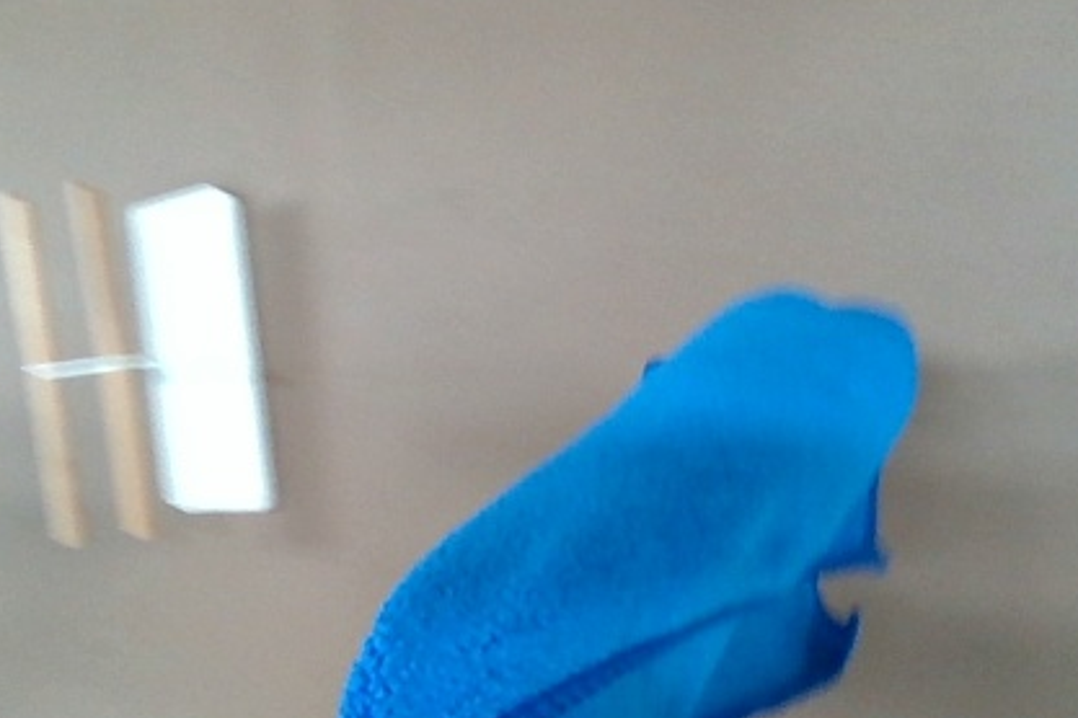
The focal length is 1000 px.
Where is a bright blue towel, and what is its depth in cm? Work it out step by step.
Pixel: (624, 608)
Edges: (548, 461), (757, 710)
Span in the image = √((757 − 548)² + (710 − 461)²) = 325 px
Physical span ≈ 5.3 cm
Distance = focal length × physical span ÷ span in the image = 1000 × 5.3 ÷ 325 = 16.3 cm
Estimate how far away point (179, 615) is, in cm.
84.0
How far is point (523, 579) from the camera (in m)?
0.152
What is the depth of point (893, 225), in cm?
48.5
